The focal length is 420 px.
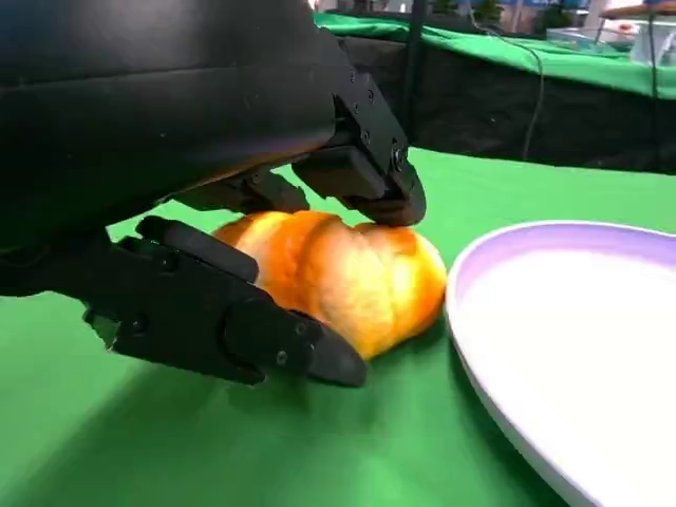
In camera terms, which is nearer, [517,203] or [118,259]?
[118,259]

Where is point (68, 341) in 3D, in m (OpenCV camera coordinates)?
(-0.109, 0.034, 0.162)

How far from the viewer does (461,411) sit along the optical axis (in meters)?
0.144

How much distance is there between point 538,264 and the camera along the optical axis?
0.219 meters

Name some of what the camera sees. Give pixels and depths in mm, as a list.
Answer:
- cloth [212, 455]: 125 mm

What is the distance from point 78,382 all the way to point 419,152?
38.2 centimetres

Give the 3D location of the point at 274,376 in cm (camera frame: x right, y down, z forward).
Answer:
(-2.6, 4.5, 15.4)

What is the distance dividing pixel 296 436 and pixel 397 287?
0.197ft

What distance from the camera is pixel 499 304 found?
19.4 centimetres

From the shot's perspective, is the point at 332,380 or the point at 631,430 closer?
the point at 332,380

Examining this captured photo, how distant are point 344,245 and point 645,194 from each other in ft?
1.190

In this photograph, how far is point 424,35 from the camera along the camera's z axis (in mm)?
707

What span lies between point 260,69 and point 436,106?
74.7cm

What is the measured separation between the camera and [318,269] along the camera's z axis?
0.130m

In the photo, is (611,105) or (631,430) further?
(611,105)

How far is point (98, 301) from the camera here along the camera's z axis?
7.6 cm

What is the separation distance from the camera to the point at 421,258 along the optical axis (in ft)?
0.525

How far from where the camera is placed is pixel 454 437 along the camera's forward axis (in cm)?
13.5
